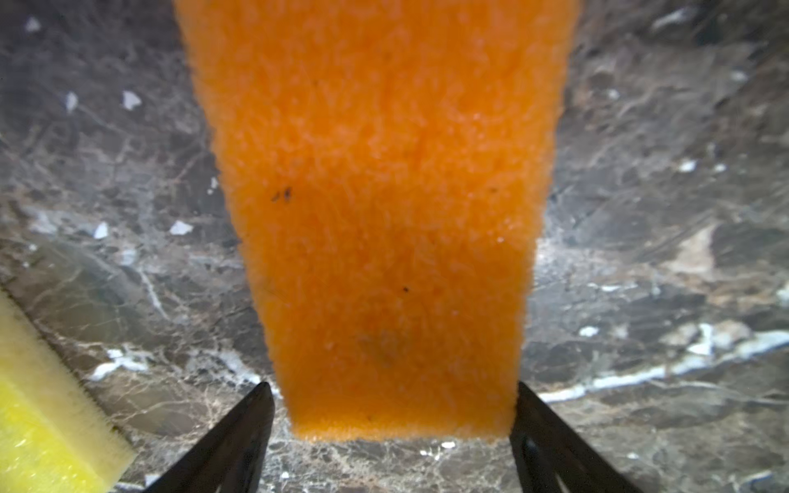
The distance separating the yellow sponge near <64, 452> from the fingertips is 12.5 cm.
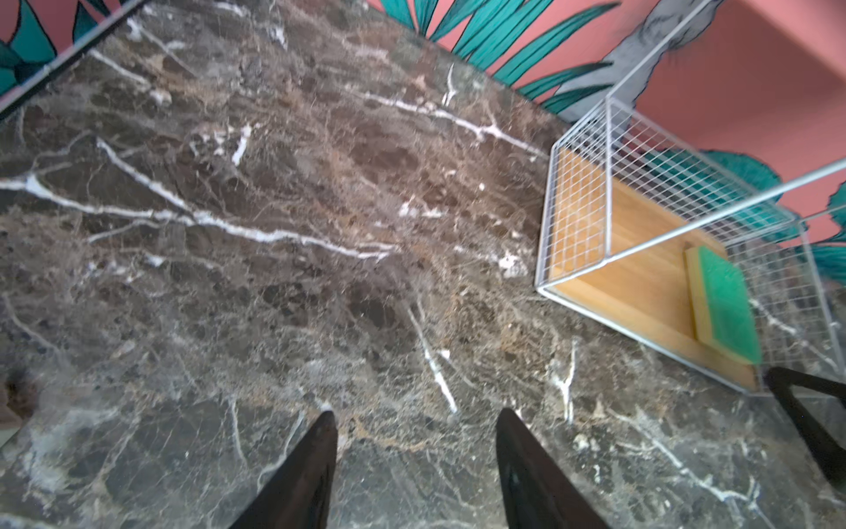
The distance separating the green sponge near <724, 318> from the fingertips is 42.9 cm.
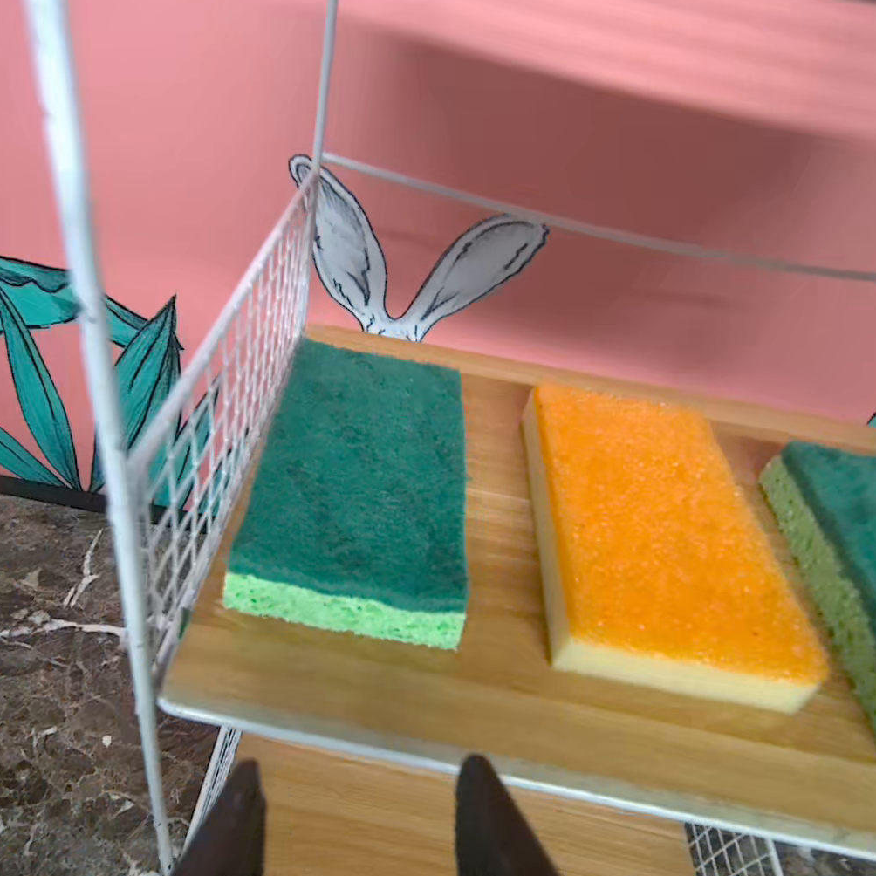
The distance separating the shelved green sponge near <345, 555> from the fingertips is 7.9 cm.
